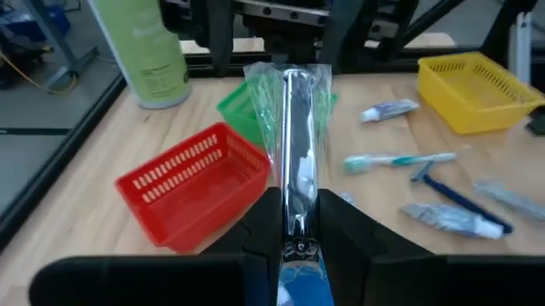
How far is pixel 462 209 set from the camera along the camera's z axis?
32.8cm

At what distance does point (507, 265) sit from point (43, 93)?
9.451 feet

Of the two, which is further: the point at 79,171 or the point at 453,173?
the point at 79,171

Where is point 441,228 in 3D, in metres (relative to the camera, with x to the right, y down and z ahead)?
(0.184, 0.080, 0.301)

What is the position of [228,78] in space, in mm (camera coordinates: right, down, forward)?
(-94, -157, 562)

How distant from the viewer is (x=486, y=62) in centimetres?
46.6

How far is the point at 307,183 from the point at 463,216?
288 mm

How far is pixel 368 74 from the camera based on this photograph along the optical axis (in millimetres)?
554

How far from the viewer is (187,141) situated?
35.1cm

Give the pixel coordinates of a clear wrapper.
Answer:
[293,127]

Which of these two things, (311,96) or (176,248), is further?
(176,248)

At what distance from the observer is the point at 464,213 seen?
0.995 ft

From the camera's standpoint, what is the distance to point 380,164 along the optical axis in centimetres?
38.6

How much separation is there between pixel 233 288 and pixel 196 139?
339 millimetres

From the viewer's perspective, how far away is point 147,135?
0.450 metres

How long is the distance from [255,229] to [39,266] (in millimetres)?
357

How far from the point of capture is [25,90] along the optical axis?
2207mm

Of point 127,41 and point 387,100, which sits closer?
point 127,41
